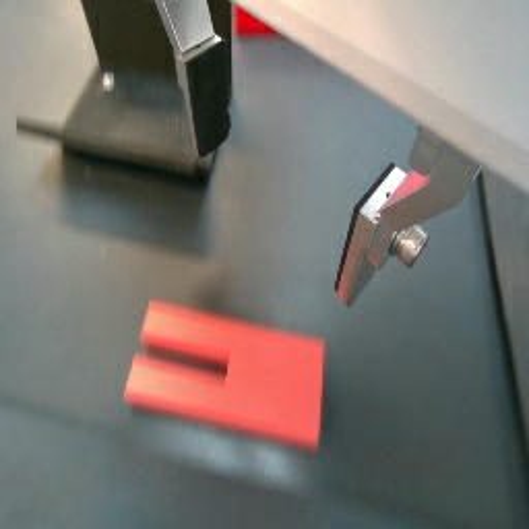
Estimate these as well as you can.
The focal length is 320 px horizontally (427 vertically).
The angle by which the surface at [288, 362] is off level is 1 degree.
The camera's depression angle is 58 degrees.
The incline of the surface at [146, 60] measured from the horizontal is 88 degrees.
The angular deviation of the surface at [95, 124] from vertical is 90 degrees.
